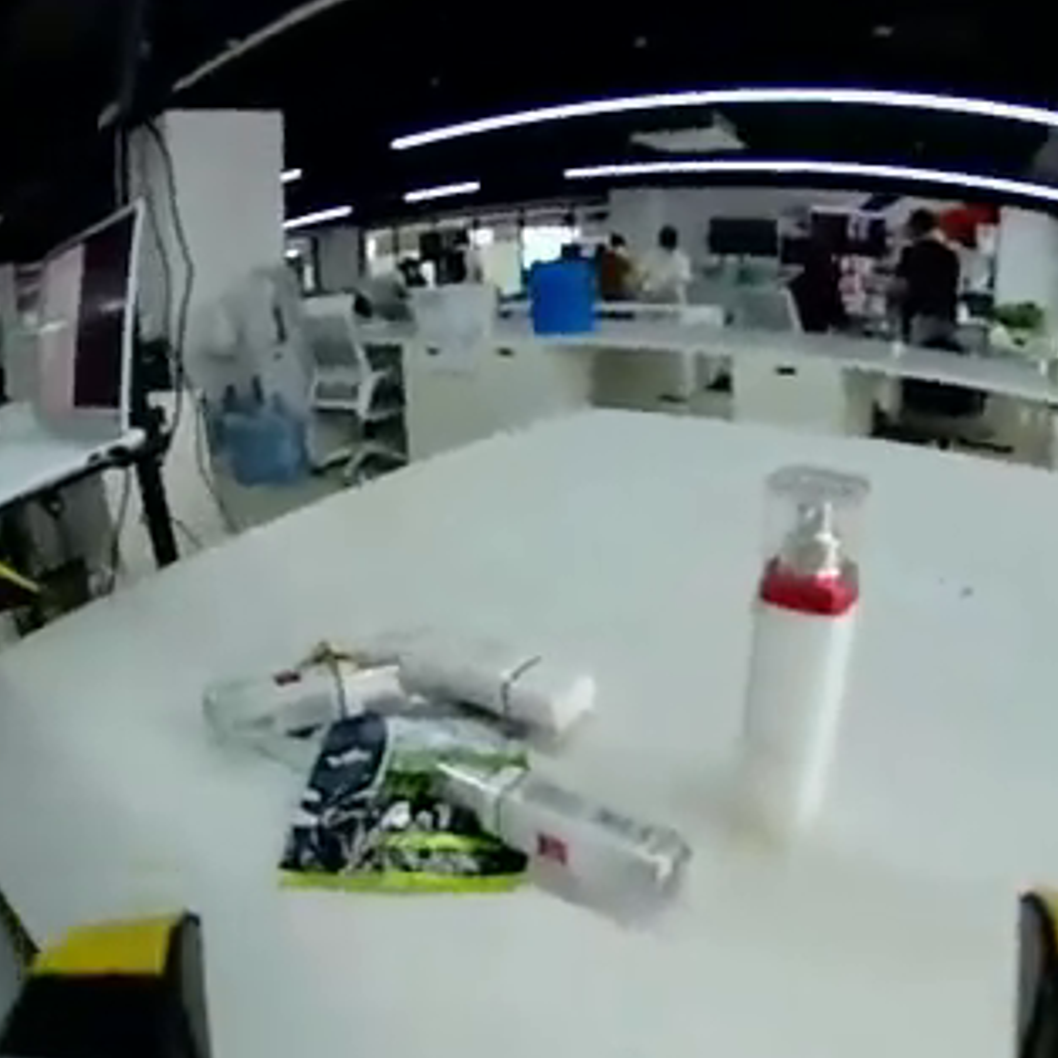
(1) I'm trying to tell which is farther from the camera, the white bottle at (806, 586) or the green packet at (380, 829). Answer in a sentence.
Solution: Of the white bottle at (806, 586) and the green packet at (380, 829), the camera is farther from the green packet.
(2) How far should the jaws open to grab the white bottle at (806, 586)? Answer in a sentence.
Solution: The white bottle at (806, 586) measures 4 cm across.
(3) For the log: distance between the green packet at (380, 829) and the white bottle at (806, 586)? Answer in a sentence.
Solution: A string stretched from the green packet at (380, 829) to the white bottle at (806, 586) would measure 22 cm.
